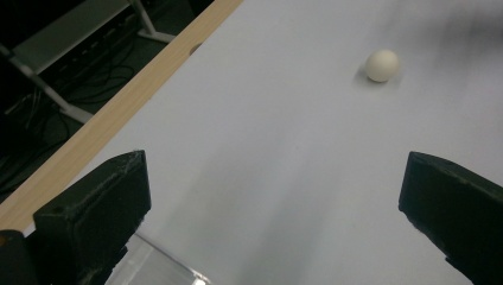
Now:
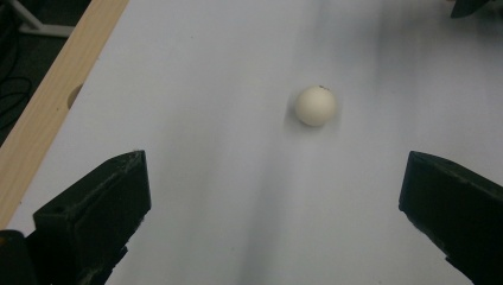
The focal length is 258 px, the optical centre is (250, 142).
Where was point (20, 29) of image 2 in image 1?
[138, 32]
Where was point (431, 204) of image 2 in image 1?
on the gripper
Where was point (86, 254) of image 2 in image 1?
on the gripper
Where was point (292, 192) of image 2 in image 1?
[350, 122]
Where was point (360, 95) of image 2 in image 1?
[420, 70]
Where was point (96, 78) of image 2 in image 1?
[215, 38]
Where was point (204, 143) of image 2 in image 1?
[287, 83]
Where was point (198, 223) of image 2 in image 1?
[273, 129]
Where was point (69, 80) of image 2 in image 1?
[193, 39]
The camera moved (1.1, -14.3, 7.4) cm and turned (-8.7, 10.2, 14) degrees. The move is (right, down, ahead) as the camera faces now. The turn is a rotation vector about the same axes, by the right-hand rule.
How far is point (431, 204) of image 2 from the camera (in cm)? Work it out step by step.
Same point in image 1: it moves with the camera, so can't triangulate
Depth ≈ 6.6 cm
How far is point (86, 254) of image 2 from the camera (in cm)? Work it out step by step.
Same point in image 1: it moves with the camera, so can't triangulate
Depth ≈ 5.8 cm
